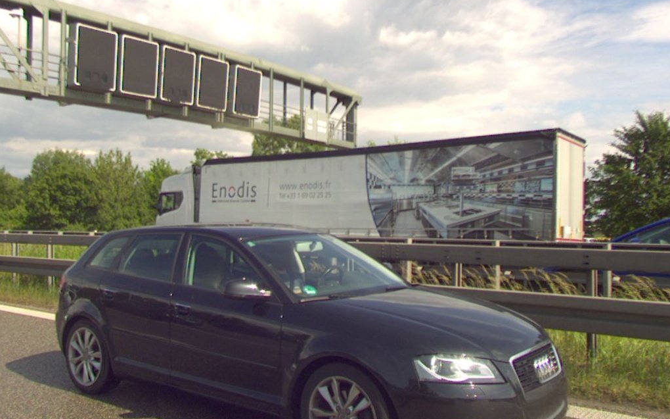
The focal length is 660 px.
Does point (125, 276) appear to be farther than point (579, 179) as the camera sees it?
No

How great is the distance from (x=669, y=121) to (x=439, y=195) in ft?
73.8

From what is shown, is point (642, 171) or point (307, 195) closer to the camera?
point (642, 171)

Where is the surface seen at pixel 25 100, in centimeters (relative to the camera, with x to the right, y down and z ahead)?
(-945, -323, 1900)

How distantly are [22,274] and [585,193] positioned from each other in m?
13.7

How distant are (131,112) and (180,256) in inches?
719

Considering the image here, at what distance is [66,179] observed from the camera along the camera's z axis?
178ft

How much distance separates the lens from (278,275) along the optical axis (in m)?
5.88

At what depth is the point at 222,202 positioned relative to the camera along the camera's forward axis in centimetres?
2498

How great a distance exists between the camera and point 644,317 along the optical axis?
5.74 meters

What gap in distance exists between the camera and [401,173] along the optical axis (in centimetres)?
2067

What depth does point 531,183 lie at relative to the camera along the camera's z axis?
60.3ft

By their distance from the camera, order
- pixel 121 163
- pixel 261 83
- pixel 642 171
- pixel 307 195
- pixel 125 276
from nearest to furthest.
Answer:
1. pixel 125 276
2. pixel 642 171
3. pixel 307 195
4. pixel 261 83
5. pixel 121 163

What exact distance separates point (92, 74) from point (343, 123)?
16071mm

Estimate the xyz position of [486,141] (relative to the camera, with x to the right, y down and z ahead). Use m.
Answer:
(4.18, -1.88, 19.11)

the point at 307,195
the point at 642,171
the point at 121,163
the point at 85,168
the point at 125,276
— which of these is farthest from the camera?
the point at 85,168

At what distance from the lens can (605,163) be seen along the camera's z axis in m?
17.5

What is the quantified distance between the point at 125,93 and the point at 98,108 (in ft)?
4.22

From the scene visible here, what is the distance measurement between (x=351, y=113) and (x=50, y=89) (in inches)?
668

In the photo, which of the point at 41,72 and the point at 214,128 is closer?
the point at 41,72

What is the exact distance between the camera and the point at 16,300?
10960 mm

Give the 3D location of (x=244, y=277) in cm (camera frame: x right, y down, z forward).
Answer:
(-77, 54, 541)

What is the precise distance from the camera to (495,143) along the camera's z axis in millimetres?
18951
